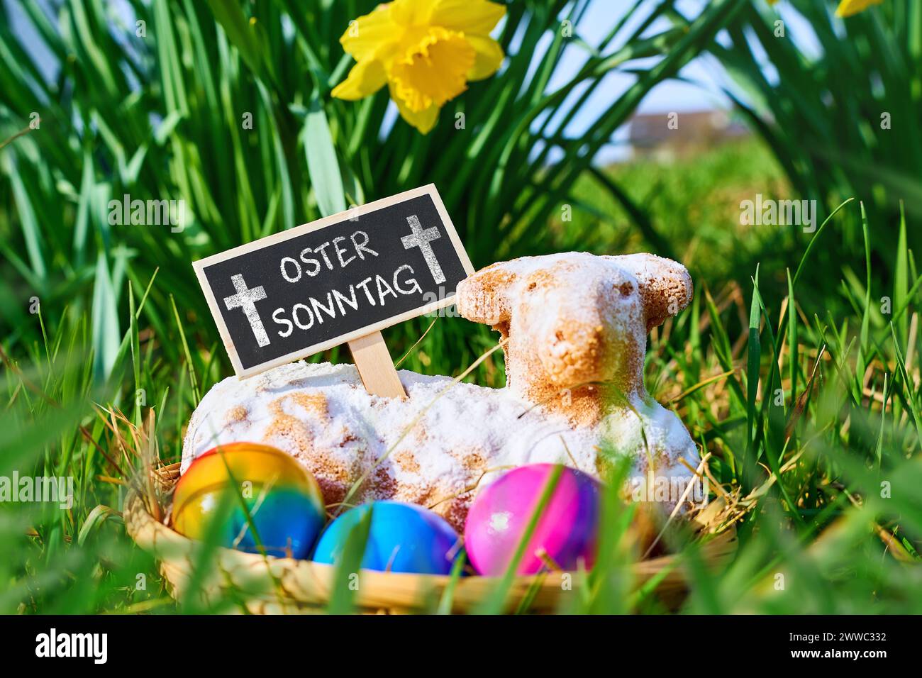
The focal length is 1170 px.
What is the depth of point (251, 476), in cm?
44.8
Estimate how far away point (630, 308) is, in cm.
47.5
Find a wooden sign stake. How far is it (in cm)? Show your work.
Position in the image: (376, 367)
Edge pixels: (359, 337), (393, 396)
Apparent size = sqrt((393 - 359)**2 + (396 - 337)**2) = 68 px
Physical size ~ 3.0 cm
Depth = focal length * physical size / apparent size = 1170 * 3.0 / 68 = 51.6 cm
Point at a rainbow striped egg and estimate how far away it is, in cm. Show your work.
Position in the image: (261, 496)
Edge pixels: (176, 487), (323, 515)
Apparent size = sqrt((323 - 176)**2 + (515 - 487)**2) = 150 px
Physical size ~ 5.8 cm
Depth = focal length * physical size / apparent size = 1170 * 5.8 / 150 = 45.2 cm
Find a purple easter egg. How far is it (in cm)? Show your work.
Position in the image: (550, 528)
Edge pixels: (464, 537), (598, 506)
Apparent size = sqrt((598 - 464)**2 + (537 - 506)**2) = 138 px
Physical size ~ 5.2 cm
Depth = focal length * physical size / apparent size = 1170 * 5.2 / 138 = 44.1 cm
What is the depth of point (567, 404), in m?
0.479
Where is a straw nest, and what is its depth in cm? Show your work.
Position in the image: (374, 588)
Edge pixels: (129, 533), (719, 565)
Apparent size = sqrt((719 - 129)**2 + (565 - 533)**2) = 591 px
Physical size ~ 20.9 cm
Depth = focal length * physical size / apparent size = 1170 * 20.9 / 591 = 41.4 cm
